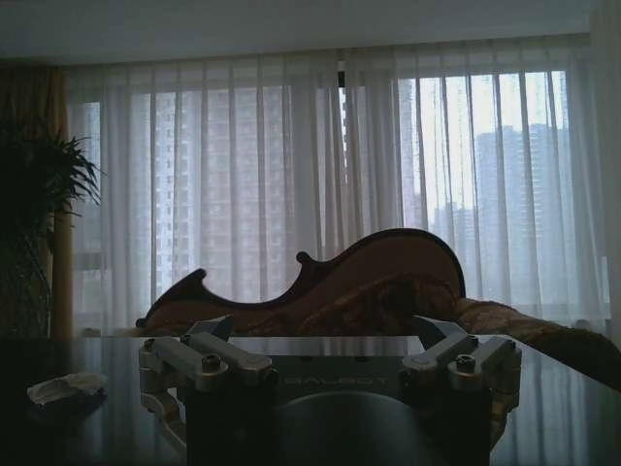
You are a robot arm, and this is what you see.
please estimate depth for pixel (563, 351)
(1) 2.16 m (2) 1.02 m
2
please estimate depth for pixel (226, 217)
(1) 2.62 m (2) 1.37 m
1
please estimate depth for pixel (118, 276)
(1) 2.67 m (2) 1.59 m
1
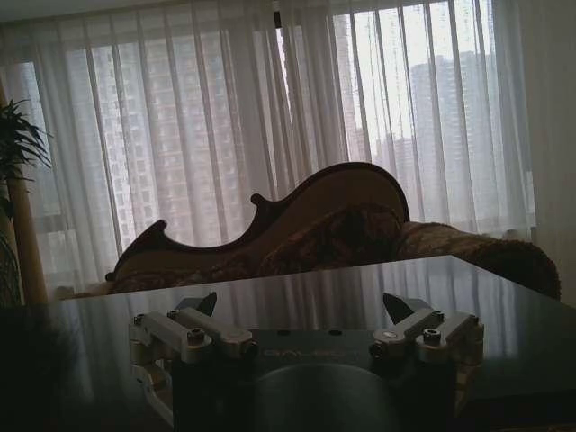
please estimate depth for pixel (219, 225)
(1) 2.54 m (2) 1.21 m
1
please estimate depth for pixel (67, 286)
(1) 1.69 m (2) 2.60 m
2
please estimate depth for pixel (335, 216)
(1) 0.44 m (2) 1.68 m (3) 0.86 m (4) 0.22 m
2
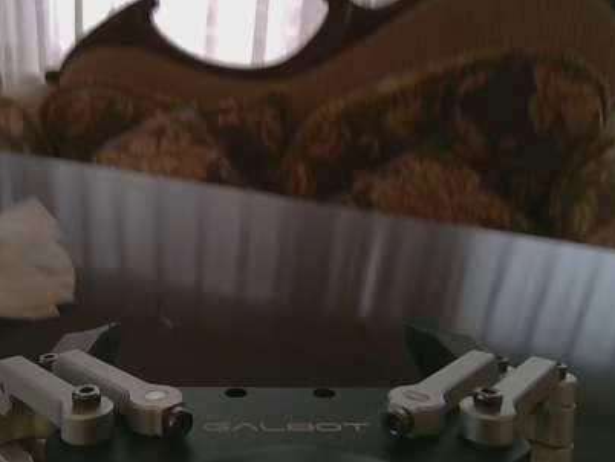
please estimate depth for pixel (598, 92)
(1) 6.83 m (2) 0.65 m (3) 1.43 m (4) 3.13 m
3
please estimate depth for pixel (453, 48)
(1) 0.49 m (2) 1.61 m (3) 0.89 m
2
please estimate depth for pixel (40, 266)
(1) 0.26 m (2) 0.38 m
2
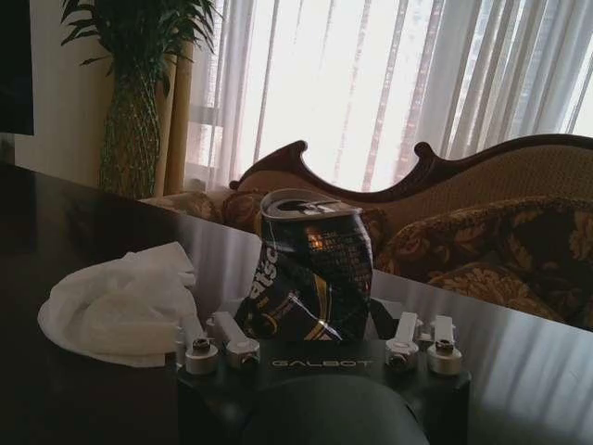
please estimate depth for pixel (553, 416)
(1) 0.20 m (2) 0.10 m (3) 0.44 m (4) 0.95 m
1
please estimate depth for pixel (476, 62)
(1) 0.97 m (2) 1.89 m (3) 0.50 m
2
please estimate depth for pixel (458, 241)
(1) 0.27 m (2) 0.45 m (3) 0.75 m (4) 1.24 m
4
